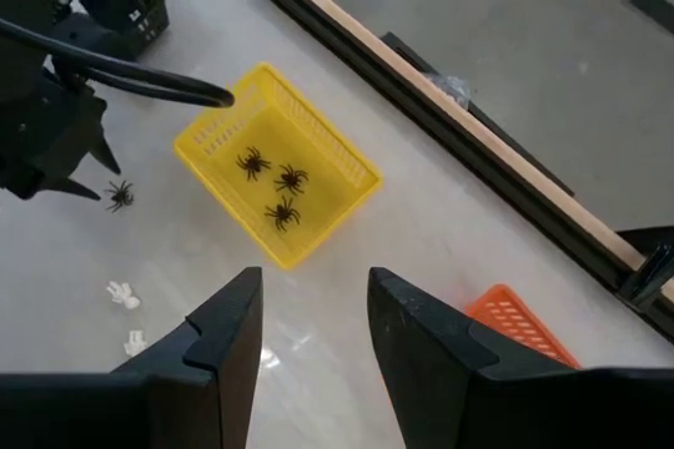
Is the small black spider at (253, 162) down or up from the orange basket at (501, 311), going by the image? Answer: Up.
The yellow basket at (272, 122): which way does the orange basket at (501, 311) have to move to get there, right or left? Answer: Left.
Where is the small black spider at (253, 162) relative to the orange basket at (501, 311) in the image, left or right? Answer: Left.
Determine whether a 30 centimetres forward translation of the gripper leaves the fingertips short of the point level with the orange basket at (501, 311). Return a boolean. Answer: False
